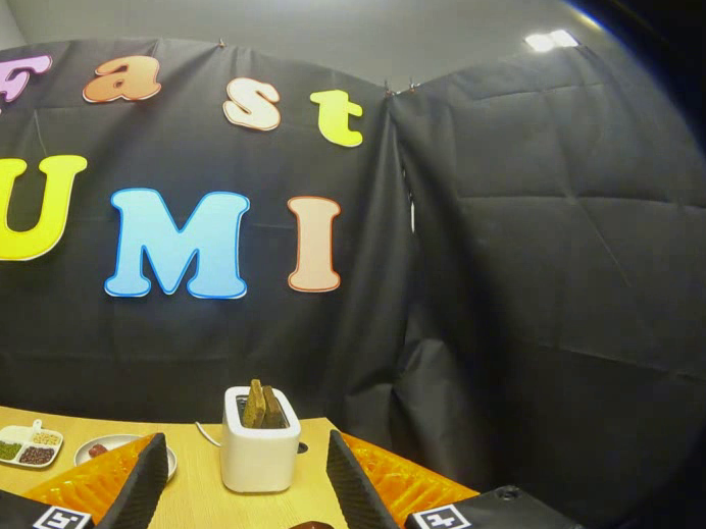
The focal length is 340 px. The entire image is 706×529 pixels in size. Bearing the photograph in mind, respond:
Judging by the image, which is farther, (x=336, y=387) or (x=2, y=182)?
(x=336, y=387)

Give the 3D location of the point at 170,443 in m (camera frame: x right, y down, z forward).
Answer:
(-0.371, 0.450, 0.526)

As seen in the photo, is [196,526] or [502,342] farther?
[502,342]

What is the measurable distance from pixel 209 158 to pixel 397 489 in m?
0.95

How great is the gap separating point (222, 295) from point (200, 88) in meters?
0.77

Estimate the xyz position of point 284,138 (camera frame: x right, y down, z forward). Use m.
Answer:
(-0.191, -0.472, 0.975)

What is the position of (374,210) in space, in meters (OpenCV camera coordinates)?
(0.084, -0.211, 1.123)

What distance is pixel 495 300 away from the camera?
0.84 meters

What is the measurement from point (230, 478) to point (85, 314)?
1.924ft

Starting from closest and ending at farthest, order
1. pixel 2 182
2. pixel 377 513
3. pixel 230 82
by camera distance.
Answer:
pixel 377 513 → pixel 2 182 → pixel 230 82

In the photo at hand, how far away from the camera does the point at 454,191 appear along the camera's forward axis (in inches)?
38.71

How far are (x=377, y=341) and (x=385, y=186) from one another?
0.62 m

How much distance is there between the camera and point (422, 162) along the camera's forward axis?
1106mm

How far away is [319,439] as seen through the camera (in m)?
0.69

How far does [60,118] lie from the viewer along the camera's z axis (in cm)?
55.8

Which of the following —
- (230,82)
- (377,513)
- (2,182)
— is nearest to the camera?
(377,513)

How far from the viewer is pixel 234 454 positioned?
0.42 m

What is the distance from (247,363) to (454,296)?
2.170ft

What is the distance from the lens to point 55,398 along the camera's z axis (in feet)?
1.69

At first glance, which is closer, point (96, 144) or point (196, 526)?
point (196, 526)

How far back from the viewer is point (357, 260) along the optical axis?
107.6 centimetres

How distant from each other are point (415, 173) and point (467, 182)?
9.79 inches

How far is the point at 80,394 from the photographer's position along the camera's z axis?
1.853 feet
